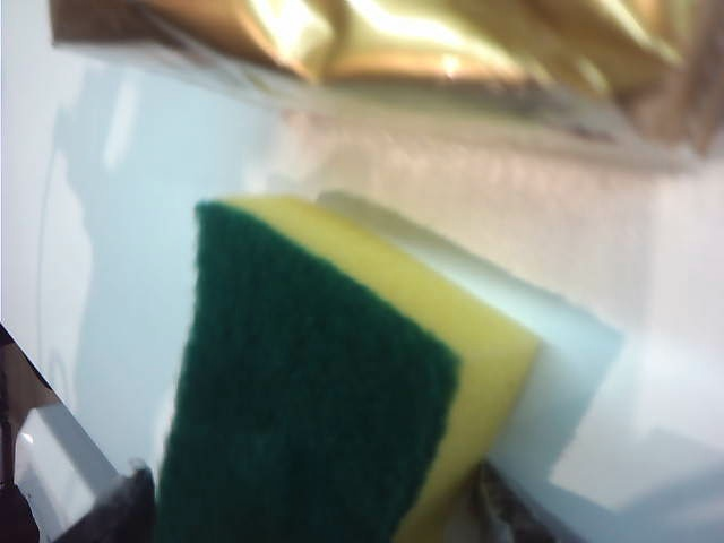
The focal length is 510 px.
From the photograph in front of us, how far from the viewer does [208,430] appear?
11.5cm

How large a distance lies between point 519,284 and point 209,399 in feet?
0.238

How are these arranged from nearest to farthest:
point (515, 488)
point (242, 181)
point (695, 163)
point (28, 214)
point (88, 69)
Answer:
point (695, 163), point (515, 488), point (242, 181), point (88, 69), point (28, 214)

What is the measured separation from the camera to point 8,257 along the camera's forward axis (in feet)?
0.898

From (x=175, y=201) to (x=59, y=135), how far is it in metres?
0.094

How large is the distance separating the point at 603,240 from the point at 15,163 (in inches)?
10.87

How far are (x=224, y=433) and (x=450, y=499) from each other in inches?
1.95

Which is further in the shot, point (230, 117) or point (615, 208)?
point (230, 117)

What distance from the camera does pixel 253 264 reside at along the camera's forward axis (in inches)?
4.20

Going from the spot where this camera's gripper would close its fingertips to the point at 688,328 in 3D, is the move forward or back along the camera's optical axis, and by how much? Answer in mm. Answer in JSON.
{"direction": "back", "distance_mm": 24}

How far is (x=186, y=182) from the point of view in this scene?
0.153 meters

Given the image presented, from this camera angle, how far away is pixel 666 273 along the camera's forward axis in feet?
0.239

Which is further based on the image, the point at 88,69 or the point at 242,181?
the point at 88,69

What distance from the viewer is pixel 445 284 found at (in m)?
0.095

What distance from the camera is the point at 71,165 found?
8.16 inches

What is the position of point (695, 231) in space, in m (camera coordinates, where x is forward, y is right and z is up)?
(0.070, 0.044, 0.005)

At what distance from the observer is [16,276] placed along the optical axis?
10.55 inches

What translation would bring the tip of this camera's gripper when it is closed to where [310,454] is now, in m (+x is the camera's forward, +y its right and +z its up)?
(0.001, -0.002, 0.002)

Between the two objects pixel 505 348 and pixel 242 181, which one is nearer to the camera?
pixel 505 348

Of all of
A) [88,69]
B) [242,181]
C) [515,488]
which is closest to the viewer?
[515,488]

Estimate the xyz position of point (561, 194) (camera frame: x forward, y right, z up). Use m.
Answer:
(0.081, 0.030, 0.012)

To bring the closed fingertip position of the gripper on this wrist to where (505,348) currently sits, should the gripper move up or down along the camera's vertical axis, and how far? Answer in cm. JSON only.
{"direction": "up", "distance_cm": 2.4}

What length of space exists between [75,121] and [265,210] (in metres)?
0.135

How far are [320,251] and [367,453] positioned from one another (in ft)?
0.126

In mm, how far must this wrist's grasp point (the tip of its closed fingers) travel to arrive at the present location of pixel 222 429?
28

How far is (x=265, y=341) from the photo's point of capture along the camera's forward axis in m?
0.104

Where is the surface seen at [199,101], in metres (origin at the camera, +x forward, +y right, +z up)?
(0.144, -0.047, 0.047)
